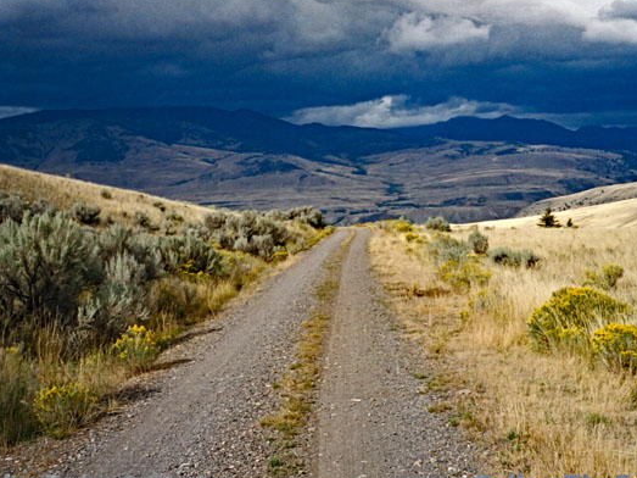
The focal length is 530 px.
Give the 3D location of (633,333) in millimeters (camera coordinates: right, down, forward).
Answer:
(4408, 1321, 7216)

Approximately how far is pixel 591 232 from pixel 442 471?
3530 cm

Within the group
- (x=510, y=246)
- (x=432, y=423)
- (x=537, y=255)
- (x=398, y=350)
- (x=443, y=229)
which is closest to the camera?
(x=432, y=423)

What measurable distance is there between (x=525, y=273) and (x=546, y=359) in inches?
360

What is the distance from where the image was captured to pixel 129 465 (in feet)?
18.2

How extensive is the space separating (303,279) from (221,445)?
44.8ft

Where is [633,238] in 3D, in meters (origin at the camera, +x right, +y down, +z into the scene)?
(17.81, -0.03, 29.13)

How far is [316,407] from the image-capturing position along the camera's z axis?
6.95m

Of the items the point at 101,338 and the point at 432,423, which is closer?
the point at 432,423

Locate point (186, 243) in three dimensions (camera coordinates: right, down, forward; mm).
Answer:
(-4803, 159, 19991)

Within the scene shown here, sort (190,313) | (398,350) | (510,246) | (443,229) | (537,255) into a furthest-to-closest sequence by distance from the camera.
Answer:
(443,229) > (510,246) > (537,255) > (190,313) > (398,350)

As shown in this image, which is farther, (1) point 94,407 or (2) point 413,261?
(2) point 413,261

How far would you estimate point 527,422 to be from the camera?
577cm

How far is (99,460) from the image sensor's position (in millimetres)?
5692

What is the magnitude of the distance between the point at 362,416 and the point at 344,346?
3462 millimetres

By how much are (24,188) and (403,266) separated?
33.8 m

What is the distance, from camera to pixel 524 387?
6963 mm

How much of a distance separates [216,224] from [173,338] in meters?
28.2

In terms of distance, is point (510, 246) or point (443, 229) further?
point (443, 229)

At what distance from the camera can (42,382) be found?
7.88 metres

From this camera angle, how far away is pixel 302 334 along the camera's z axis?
11006 millimetres

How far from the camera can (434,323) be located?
38.3 ft

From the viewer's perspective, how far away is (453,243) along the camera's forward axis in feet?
88.3
